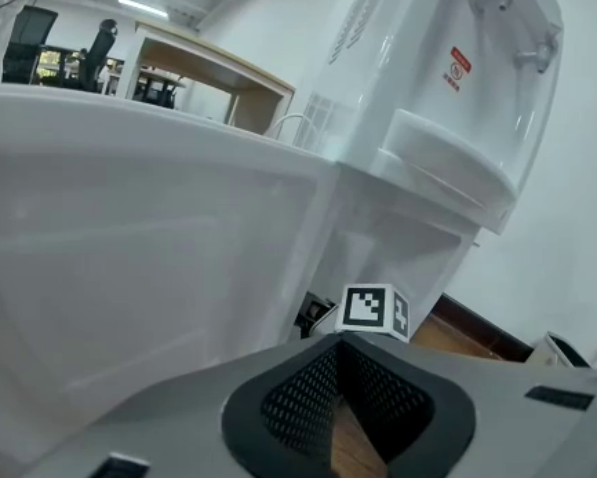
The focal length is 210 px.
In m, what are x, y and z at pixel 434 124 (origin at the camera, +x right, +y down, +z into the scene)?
(0.104, -0.091, 0.127)

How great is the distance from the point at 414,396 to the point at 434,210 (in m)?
0.239

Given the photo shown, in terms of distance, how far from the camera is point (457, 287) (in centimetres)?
66.8

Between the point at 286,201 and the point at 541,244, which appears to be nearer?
the point at 286,201

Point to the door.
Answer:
(115, 239)

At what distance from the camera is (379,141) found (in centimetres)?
14.2

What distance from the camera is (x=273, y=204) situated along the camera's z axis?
134mm

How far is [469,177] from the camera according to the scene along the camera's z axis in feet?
0.498

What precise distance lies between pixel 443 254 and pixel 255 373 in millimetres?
363

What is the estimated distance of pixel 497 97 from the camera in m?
0.153

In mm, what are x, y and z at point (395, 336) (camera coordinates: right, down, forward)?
(108, 118, 216)

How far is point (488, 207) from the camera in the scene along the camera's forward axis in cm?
19.2

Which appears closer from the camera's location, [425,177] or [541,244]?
[425,177]

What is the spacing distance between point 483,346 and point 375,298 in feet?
2.503

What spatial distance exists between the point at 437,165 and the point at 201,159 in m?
0.174

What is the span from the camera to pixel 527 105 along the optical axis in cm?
15.4

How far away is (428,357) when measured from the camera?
0.230 feet
